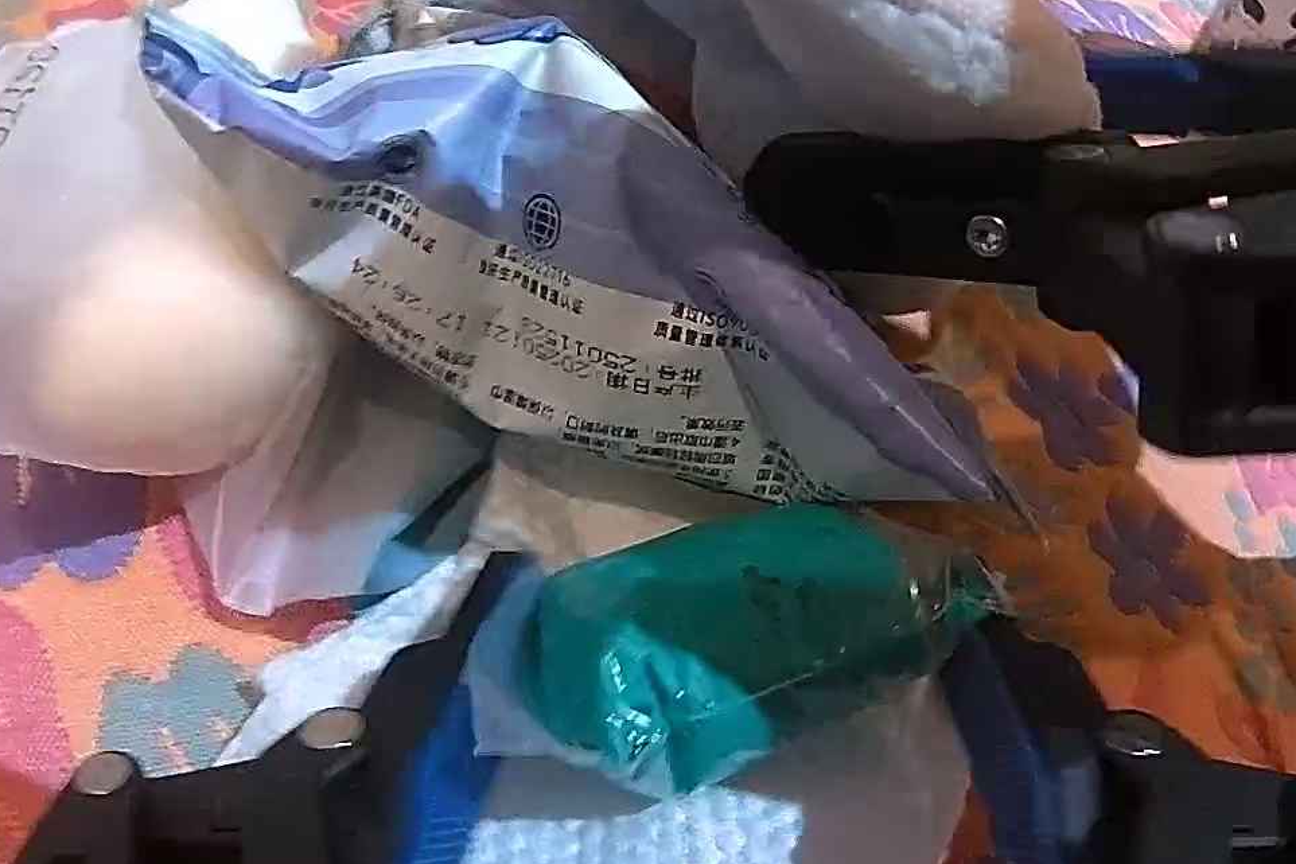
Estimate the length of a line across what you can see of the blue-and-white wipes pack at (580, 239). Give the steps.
Actual size ≈ 4.4 cm
Opposite edges: (450, 395), (674, 129)
Size in the image = sqrt((674 - 450)^2 + (395 - 129)^2) = 348 px
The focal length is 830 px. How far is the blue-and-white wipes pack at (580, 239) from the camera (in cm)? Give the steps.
Depth = focal length * actual size / size in the image = 830 * 4.4 / 348 = 10.5 cm
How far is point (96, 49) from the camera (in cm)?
7.6
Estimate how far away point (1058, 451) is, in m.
0.171
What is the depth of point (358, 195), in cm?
9.2
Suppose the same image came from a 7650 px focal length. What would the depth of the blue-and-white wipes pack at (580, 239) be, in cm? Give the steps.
Depth = focal length * actual size / size in the image = 7650 * 4.4 / 348 = 96.7 cm
